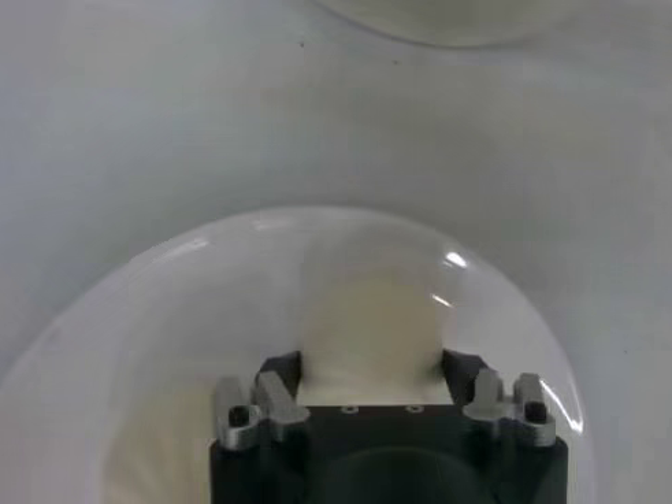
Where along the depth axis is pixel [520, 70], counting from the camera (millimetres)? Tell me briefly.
The depth of pixel [520, 70] is 261 millimetres.

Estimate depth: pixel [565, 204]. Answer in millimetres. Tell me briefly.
In this image, the depth of pixel [565, 204] is roughly 268 millimetres.

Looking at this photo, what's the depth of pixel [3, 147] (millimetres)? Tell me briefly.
Looking through the camera, pixel [3, 147] is about 208 millimetres away.

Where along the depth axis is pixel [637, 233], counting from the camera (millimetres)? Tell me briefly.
Along the camera's viewing axis, pixel [637, 233] is 279 millimetres out.

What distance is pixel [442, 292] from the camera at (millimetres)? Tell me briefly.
From where the picture was taken, pixel [442, 292] is about 237 millimetres away.

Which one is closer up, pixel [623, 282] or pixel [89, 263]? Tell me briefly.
Between pixel [623, 282] and pixel [89, 263], the lens is nearest to pixel [89, 263].

